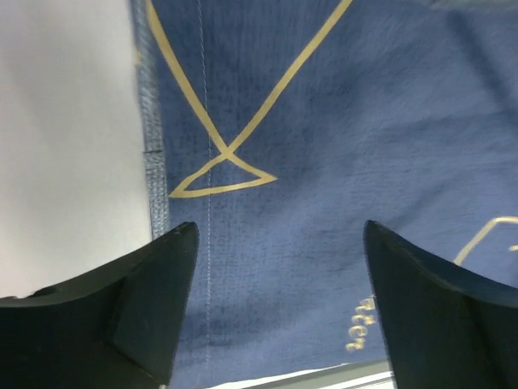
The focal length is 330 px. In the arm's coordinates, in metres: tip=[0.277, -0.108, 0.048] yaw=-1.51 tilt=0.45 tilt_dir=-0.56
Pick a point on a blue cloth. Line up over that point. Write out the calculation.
Blue cloth: pixel (408, 126)
Going straight down, the gripper lands at: (265, 199)
Offset right in the picture ≈ 0.078 m
Offset up in the picture ≈ 0.031 m
Picture right, in the arm's axes = (cos(yaw), sin(yaw)) = (cos(-1.51), sin(-1.51)) = (0.061, -0.998)
Picture up, in the arm's axes = (-sin(yaw), cos(yaw)) = (0.998, 0.061)
Move = offset right · picture right + offset up · picture up = 0.078 · (0.061, -0.998) + 0.031 · (0.998, 0.061) = (0.036, -0.076) m
Goal = tip + move = (0.277, -0.108) + (0.036, -0.076) = (0.313, -0.184) m
Length of the move = √(0.036² + (-0.076)²) = 0.084 m
Lined up already (within 0.02 m)? 0.084 ≥ 0.02, so no
